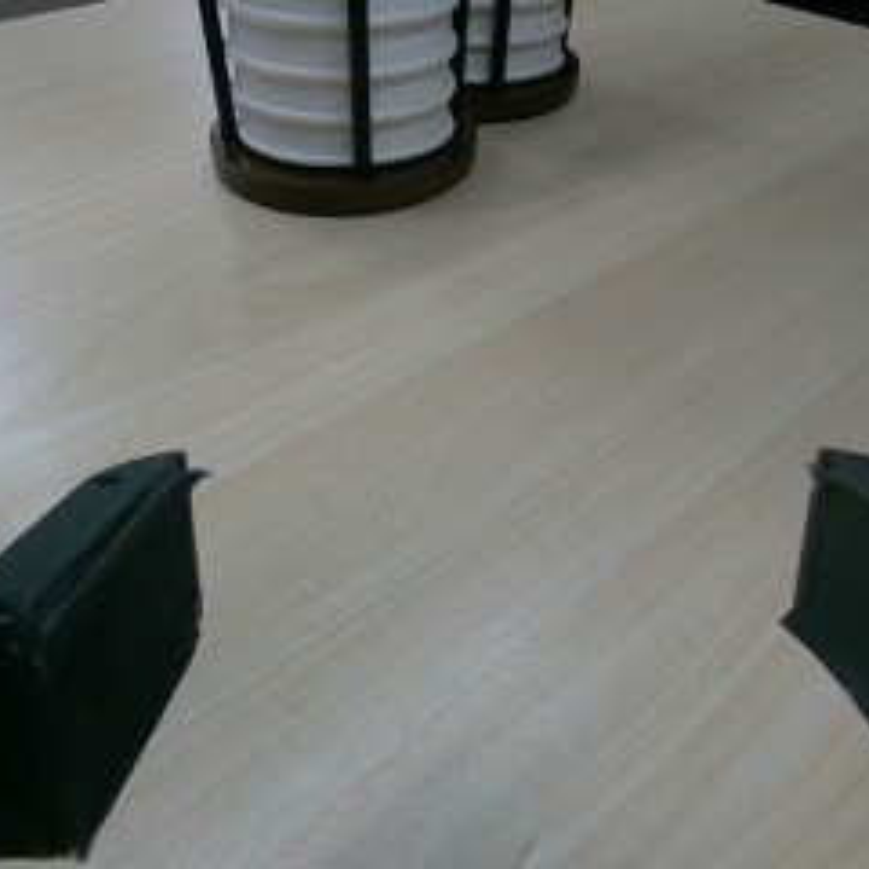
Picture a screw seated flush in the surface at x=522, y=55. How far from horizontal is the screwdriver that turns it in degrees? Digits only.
1
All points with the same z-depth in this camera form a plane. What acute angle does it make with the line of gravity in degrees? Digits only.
43
